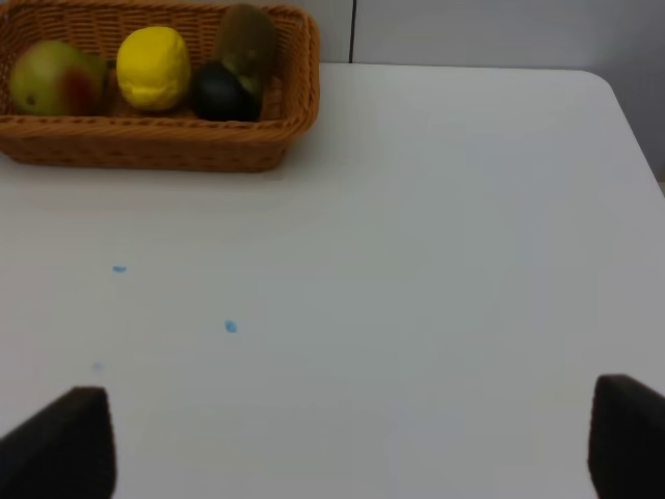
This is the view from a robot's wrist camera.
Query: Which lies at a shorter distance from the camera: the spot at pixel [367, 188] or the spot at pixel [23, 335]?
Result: spot at pixel [23, 335]
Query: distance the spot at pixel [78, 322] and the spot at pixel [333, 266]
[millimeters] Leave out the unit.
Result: 185
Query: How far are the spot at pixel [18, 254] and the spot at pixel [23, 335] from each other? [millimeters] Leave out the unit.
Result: 77
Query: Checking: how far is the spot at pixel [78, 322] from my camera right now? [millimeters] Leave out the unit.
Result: 438
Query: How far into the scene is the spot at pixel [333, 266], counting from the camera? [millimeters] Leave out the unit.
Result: 479
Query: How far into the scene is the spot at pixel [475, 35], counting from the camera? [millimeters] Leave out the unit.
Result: 645
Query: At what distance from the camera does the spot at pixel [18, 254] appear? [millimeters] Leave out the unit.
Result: 476
